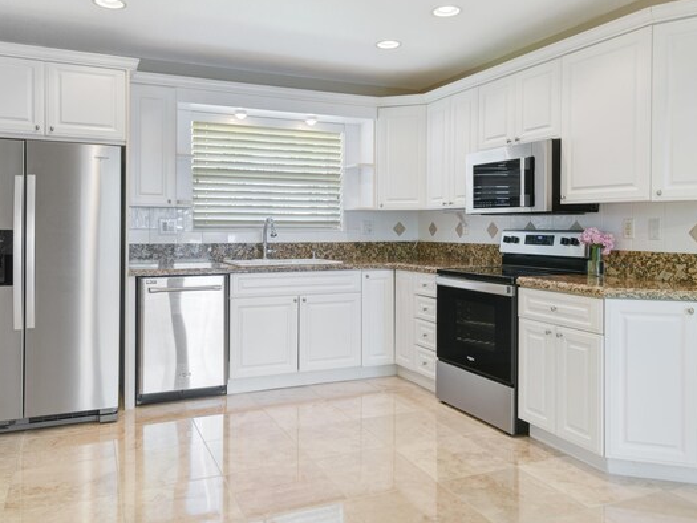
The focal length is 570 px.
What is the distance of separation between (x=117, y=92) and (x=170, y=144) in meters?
0.60

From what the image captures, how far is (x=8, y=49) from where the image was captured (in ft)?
10.4

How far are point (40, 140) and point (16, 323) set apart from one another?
3.42 feet

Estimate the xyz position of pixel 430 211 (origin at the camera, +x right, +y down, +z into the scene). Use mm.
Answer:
(718, -436, 4997)

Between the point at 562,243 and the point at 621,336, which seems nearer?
the point at 621,336

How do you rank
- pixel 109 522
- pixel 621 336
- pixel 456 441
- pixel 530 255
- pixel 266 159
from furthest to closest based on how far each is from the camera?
pixel 266 159
pixel 530 255
pixel 456 441
pixel 621 336
pixel 109 522

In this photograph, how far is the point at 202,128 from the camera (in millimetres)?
4382

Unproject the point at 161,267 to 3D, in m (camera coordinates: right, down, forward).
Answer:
(-1.28, 0.04, 3.85)

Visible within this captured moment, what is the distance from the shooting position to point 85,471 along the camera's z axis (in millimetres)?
2689

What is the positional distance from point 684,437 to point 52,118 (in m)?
3.68

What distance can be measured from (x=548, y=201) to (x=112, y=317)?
265cm

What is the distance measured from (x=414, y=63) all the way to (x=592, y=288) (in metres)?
2.38

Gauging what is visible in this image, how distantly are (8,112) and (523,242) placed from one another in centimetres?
325

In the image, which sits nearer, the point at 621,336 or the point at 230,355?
the point at 621,336

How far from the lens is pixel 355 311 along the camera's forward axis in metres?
4.30

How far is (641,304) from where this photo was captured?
8.65 feet

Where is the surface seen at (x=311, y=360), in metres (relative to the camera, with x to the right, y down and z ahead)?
(-0.27, 0.72, 4.17)

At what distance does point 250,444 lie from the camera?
10.1 ft

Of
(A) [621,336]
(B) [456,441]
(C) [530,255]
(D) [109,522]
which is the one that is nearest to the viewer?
(D) [109,522]

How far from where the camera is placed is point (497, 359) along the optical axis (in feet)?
10.9

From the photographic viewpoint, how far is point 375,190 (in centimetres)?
464

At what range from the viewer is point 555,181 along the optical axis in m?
3.33

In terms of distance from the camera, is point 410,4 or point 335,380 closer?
point 410,4
